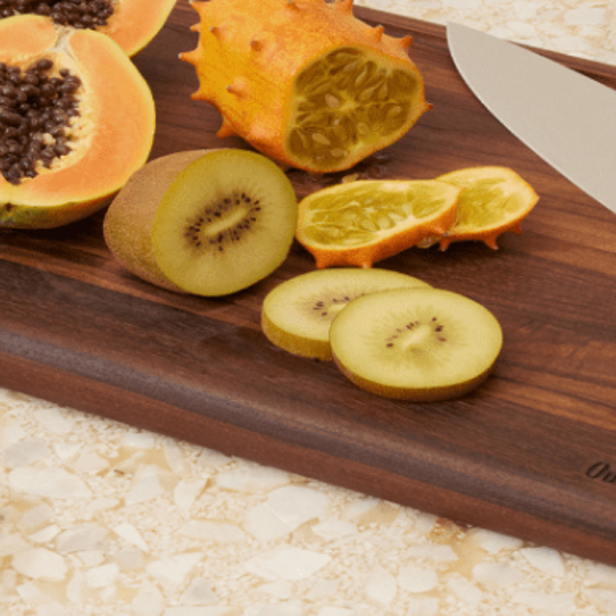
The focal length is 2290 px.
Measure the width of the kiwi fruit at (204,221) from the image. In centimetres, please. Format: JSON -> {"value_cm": 5.9}
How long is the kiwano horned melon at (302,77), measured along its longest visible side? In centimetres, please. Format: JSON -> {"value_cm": 10.5}
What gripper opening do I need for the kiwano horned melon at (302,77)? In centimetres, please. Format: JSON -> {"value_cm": 7.5}
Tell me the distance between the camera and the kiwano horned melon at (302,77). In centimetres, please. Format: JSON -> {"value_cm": 99.7}
